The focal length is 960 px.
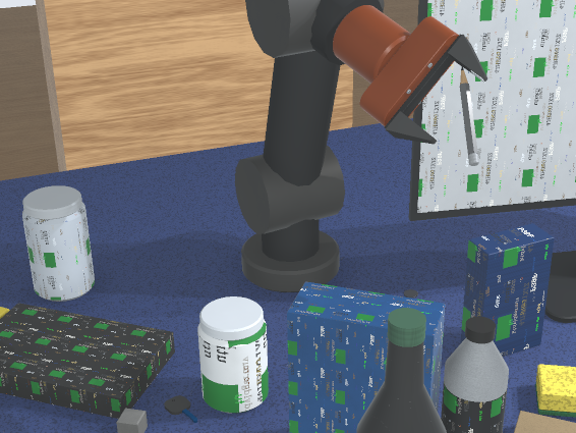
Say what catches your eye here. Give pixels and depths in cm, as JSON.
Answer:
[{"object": "box", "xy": [66, 360], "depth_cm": 116.7}]

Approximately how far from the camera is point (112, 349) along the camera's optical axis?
1.183m

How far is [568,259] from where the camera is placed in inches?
55.20

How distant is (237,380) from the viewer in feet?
3.586

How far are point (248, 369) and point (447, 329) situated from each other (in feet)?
1.016

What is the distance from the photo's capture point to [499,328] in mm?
1182

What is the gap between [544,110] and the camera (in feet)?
3.967

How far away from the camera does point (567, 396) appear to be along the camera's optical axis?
42.84 inches

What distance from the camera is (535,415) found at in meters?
1.071

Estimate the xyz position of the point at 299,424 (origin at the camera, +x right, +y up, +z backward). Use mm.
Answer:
(13, -221, -1020)

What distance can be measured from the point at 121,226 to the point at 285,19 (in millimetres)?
625

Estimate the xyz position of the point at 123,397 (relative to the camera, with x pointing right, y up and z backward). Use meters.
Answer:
(-0.188, -0.208, -1.108)

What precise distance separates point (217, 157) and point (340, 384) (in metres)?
0.864

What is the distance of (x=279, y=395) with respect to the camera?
1.149 meters

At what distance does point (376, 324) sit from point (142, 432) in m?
0.324
